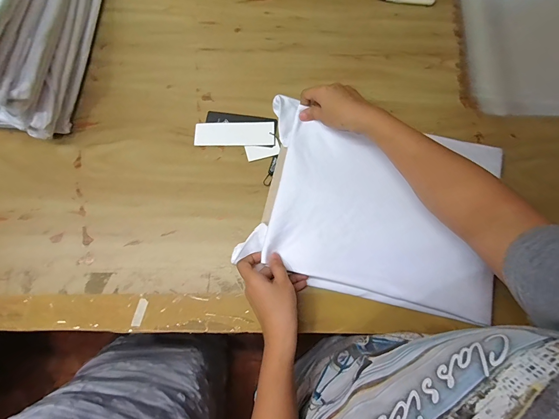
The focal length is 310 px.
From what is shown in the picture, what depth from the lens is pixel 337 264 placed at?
409 mm

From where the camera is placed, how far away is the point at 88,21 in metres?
0.508

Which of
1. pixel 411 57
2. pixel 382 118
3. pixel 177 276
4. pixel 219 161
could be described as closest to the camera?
pixel 382 118

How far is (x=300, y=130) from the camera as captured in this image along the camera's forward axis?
46.0 centimetres

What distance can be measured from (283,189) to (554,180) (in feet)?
1.361

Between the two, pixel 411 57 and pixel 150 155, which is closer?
pixel 150 155

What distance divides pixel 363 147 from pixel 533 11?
43.3 cm

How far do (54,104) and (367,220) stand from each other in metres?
0.464

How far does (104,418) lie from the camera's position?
59.3 cm

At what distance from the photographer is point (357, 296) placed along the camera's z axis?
406mm

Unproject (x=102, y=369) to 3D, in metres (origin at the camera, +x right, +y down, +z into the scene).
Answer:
(-0.464, 0.419, 0.809)

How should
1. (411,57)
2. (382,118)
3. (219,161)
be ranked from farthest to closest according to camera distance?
(411,57) > (219,161) > (382,118)

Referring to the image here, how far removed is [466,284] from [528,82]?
371 mm

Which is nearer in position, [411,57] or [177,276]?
[177,276]

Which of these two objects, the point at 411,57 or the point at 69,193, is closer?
the point at 69,193

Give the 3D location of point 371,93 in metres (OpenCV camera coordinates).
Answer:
(0.149, -0.189, 0.504)

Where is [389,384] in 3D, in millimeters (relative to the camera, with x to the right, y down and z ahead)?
(87, 139, 244)

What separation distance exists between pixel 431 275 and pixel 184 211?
0.345 m

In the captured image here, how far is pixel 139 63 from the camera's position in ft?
1.639

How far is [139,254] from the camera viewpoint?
0.424 meters

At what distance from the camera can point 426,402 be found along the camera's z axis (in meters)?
0.217

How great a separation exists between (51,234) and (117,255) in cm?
9.9

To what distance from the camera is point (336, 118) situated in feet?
1.363
